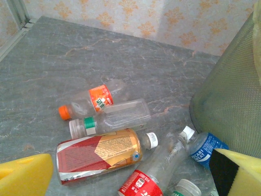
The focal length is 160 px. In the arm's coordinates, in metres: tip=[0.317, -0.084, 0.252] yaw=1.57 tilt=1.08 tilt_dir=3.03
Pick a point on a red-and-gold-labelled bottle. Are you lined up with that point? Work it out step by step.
Red-and-gold-labelled bottle: at (98, 155)
Spot straight below the gripper: (106, 193)
Error right in the image ≈ -0.021 m
Error up in the image ≈ 0.049 m
Image right, in the arm's axes = (cos(yaw), sin(yaw)) = (cos(1.57), sin(1.57)) = (0.001, 1.000)
Image up, in the arm's axes = (-sin(yaw), cos(yaw)) = (-1.000, 0.001)
Move = error right × image right + error up × image up = -0.021 × (0.001, 1.000) + 0.049 × (-1.000, 0.001) = (-0.049, -0.021) m
Goal = tip + move = (0.317, -0.084) + (-0.049, -0.021) = (0.268, -0.105) m
Length of the move = √((-0.049)² + (-0.021)²) = 0.053 m
Lined up (within 0.02 m)? 0.053 ≥ 0.02, so no
